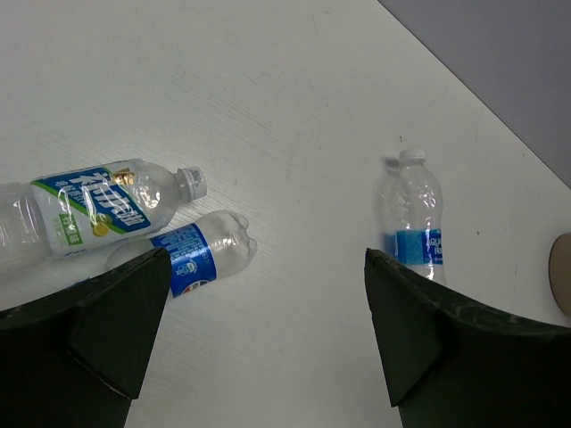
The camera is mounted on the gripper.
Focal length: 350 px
### Pushing the blue-label bottle at pixel (192,254) over toward the green-and-blue-label bottle at pixel (89,201): left or right, camera view?
Left.

### From the camera's view, if a tape measure were pulled out from the blue-label bottle at pixel (192,254) to reach the gripper, which way would it extend, right or left?
Right.

